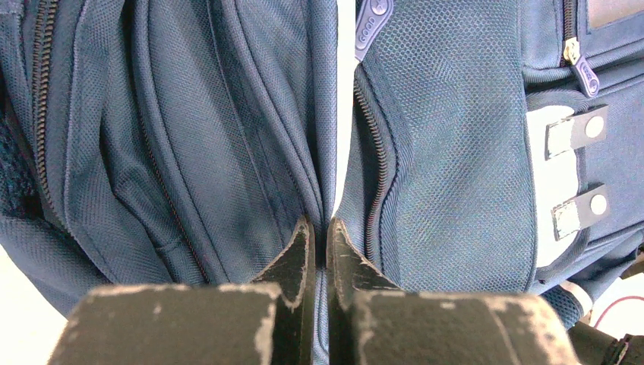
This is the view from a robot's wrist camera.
Prompt: How far apart are the spot at (411, 80) and the spot at (124, 198) in real space, point to point, in cm? Round it. Use a full sentence.
Response: The vector from the spot at (411, 80) to the spot at (124, 198) has a length of 13 centimeters.

Prompt: How far apart are the spot at (282, 185) and the spot at (23, 122) in real space, point to point, in cm? Round it. Use a full sentence.
Response: The vector from the spot at (282, 185) to the spot at (23, 122) has a length of 8 centimeters.

Prompt: How far apart are the spot at (610, 173) and the spot at (361, 230) in real space, point to point, in cm? Round it. Use a full sentence.
Response: The vector from the spot at (610, 173) to the spot at (361, 230) has a length of 21 centimeters.

Prompt: From where this photo was taken, how far away is the spot at (610, 173), in cm? Round it. Use a full sentence.
Response: Measured from the camera, the spot at (610, 173) is 24 centimeters away.

